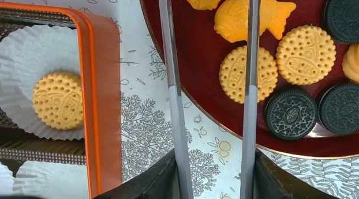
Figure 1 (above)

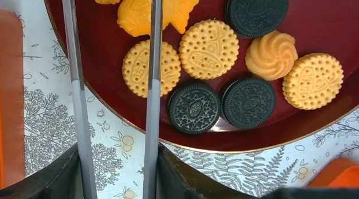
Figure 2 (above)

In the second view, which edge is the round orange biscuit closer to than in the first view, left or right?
left
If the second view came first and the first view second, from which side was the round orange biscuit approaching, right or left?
left
